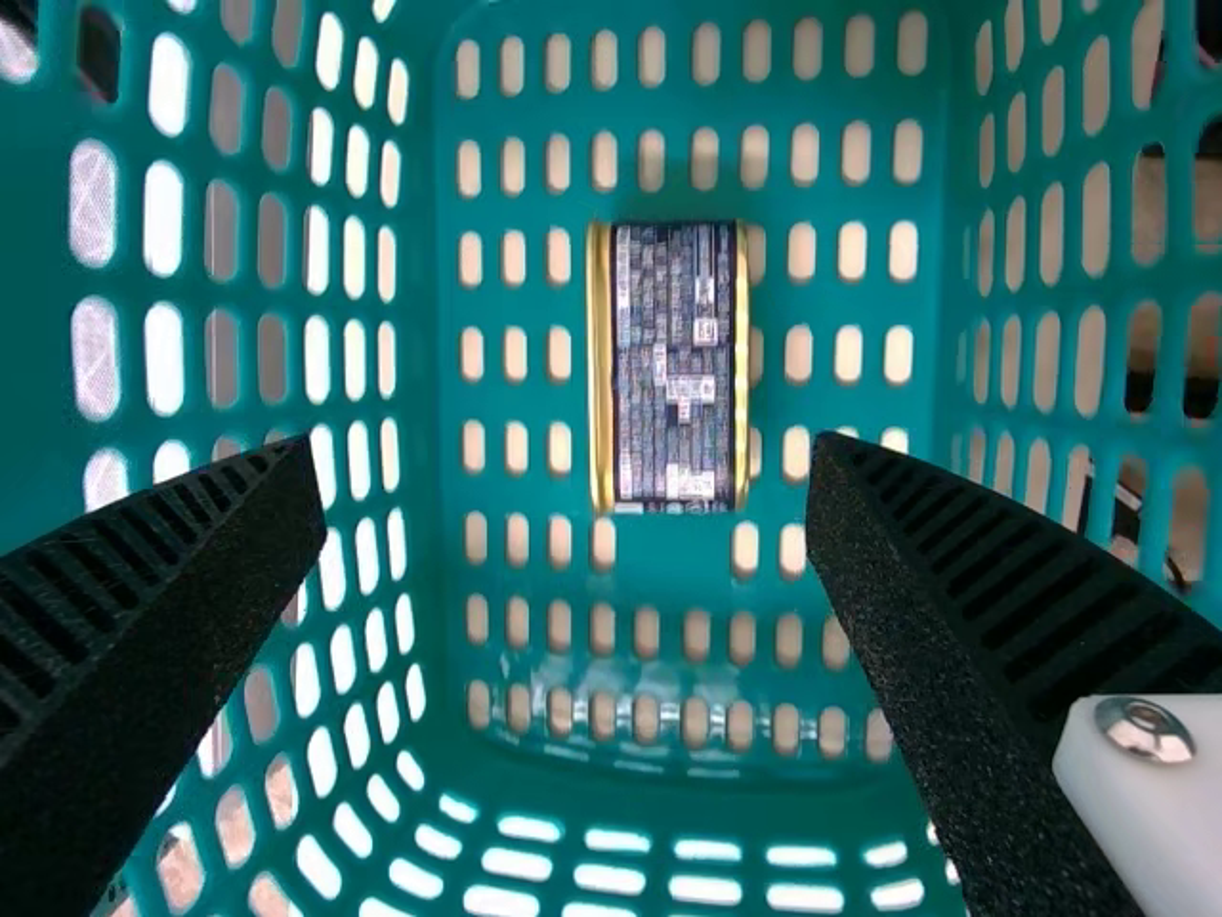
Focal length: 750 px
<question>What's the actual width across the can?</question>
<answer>From the image, the width of the can is estimated at 5.0 centimetres.</answer>
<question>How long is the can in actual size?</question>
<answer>The overall length of the can works out to 9.3 centimetres.</answer>
